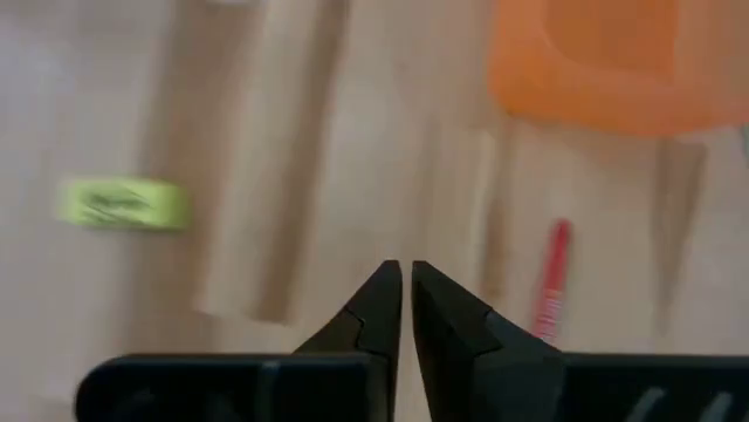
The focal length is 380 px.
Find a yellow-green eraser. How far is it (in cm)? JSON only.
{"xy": [123, 202], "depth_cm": 17.8}
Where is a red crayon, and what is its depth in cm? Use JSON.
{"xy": [550, 281], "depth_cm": 19.8}
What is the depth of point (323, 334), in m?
0.07
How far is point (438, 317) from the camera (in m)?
0.07
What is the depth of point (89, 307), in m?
0.17
